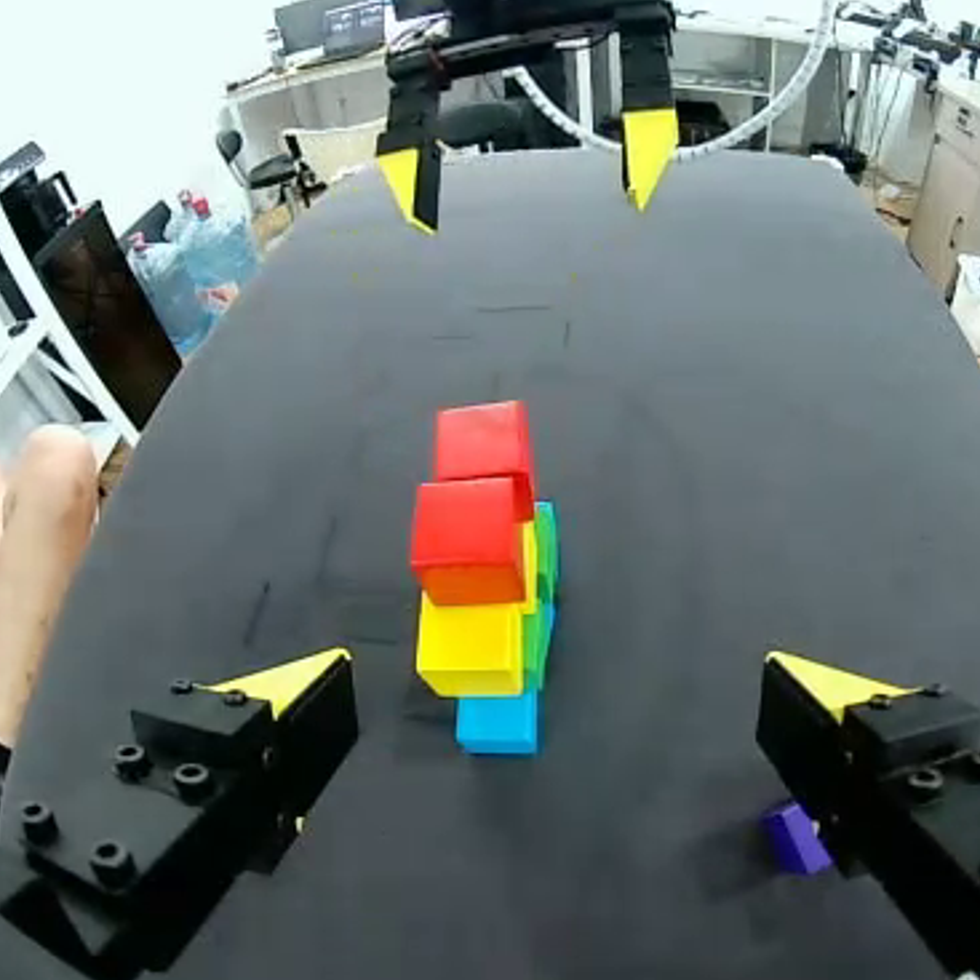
Toward the yellow cube at (465, 644), the purple cube at (791, 831) must move in the image in this vertical direction: up.
Since the purple cube at (791, 831) won't move, the red cube at (465, 535) must go to the right in the image to meet it.
For the purple cube at (791, 831) to get to the yellow cube at (465, 644), it must be dragged across the image to the left.
The side of the image the purple cube at (791, 831) must move toward to reach the blue cube at (495, 724) is the left.
Vertical direction in the photo, the purple cube at (791, 831) to the red cube at (465, 535): up.
